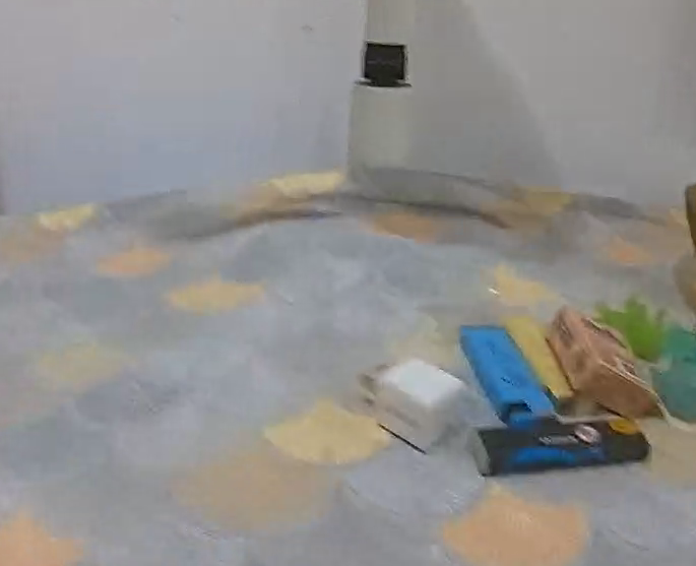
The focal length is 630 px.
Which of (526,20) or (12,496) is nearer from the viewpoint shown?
(12,496)

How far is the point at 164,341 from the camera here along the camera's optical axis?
32.6 cm

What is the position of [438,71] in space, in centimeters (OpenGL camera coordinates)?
(7.4, 17.9, -49.9)

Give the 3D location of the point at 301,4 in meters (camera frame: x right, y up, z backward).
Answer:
(-0.036, 0.228, -0.471)

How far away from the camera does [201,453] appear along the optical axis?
0.810 feet

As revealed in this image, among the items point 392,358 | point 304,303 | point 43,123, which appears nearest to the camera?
point 392,358

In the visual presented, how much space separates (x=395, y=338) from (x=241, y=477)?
0.128m

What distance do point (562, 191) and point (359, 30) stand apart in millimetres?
209

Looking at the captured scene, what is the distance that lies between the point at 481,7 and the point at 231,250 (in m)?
0.286

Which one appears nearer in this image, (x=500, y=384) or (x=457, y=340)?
(x=500, y=384)

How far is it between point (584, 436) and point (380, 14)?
31.1 centimetres

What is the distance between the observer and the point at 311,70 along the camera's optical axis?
494 millimetres

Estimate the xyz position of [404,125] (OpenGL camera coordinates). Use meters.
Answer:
(0.040, 0.114, -0.439)

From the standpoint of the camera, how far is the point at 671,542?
20.6 centimetres

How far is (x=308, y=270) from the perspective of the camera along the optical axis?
382mm

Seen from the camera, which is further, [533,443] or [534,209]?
[534,209]

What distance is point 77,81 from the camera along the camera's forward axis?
1.574ft

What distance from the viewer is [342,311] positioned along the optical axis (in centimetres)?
35.3

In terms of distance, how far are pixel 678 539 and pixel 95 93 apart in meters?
0.514

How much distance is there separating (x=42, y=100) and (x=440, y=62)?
1.095 ft

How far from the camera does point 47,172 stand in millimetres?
508

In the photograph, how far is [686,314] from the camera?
38.3 cm

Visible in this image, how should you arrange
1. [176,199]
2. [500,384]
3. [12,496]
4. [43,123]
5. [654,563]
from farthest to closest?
[43,123] → [176,199] → [500,384] → [12,496] → [654,563]
